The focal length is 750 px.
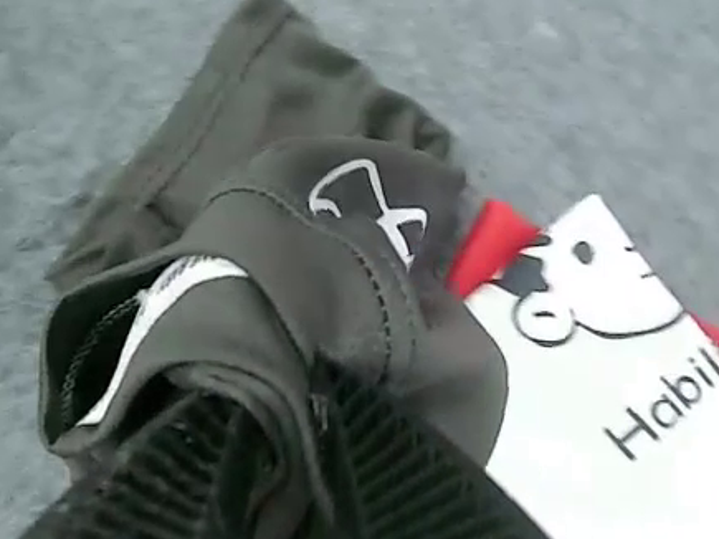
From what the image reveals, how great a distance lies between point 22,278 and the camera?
0.30 metres

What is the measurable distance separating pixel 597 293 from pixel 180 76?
0.20 metres

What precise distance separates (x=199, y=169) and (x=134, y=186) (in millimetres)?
28

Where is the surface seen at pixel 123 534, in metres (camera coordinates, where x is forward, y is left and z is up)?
(0.090, 0.028, -0.032)

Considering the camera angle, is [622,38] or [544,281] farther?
[622,38]

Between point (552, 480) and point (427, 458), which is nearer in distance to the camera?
point (427, 458)

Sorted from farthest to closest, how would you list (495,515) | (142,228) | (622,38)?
(622,38) > (142,228) > (495,515)

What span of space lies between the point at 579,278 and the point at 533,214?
0.158ft

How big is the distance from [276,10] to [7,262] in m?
0.16

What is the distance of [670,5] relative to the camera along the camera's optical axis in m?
0.39

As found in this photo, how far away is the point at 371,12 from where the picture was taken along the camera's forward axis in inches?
13.61

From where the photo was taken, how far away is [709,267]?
0.39m

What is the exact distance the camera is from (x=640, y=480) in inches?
12.78

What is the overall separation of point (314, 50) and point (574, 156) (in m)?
0.14

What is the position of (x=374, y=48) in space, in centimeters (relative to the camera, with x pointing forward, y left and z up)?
(34.5, -0.7, 10.1)

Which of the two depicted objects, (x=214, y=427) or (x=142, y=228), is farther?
(x=142, y=228)

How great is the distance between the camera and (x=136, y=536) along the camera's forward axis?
0.296 ft

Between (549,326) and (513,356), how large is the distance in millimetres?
21

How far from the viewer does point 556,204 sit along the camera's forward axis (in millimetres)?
367

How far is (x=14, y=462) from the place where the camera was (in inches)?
11.49

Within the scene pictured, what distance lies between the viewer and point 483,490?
100 millimetres

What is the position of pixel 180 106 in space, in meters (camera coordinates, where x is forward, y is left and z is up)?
(0.322, 0.077, 0.070)

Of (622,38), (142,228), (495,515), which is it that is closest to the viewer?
(495,515)
